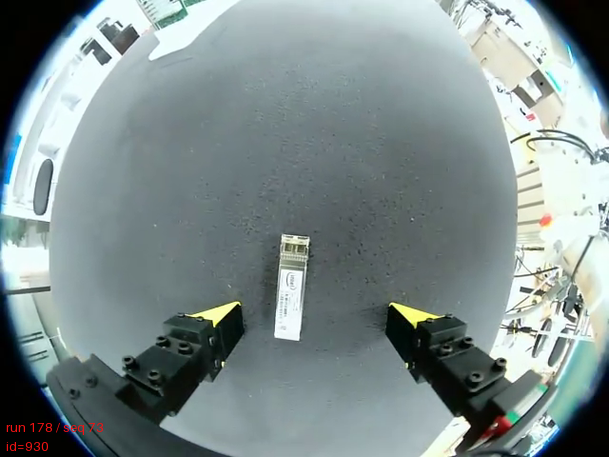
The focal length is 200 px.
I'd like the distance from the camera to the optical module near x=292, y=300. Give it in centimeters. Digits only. 9.5
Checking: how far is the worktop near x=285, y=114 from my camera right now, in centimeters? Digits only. 10.9
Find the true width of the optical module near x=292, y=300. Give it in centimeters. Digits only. 1.4
